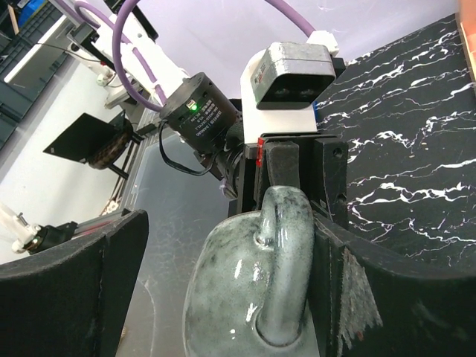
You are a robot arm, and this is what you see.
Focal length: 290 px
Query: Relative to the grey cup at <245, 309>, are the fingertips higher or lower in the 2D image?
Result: In the 2D image, the fingertips appear higher than the grey cup at <245, 309>.
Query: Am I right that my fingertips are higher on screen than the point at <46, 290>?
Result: Yes.
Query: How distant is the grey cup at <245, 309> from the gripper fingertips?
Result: 4.6 centimeters in a straight line.
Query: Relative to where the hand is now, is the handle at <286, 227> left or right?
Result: For the handle at <286, 227>, it's right.
